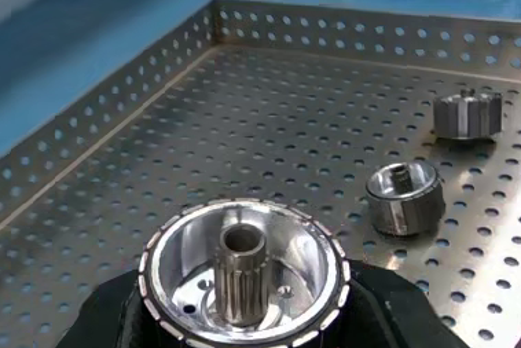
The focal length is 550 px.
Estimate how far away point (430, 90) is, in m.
0.367
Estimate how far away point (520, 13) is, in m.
0.431
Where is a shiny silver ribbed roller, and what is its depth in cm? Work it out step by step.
Position in the image: (244, 278)
Edge pixels: (146, 309), (340, 309)
Size in pixels = 340 - 146 = 194 px
True size: about 3.0 cm
Depth = focal length * true size / size in pixels = 550 * 3.0 / 194 = 8.5 cm
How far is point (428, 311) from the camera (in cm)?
7.5
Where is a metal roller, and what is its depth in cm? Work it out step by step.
Position in the image: (404, 193)
Edge pixels: (370, 204), (442, 192)
Size in pixels = sqrt((442 - 370)^2 + (204 - 192)^2) = 73 px
True size: about 3.4 cm
Depth = focal length * true size / size in pixels = 550 * 3.4 / 73 = 25.6 cm
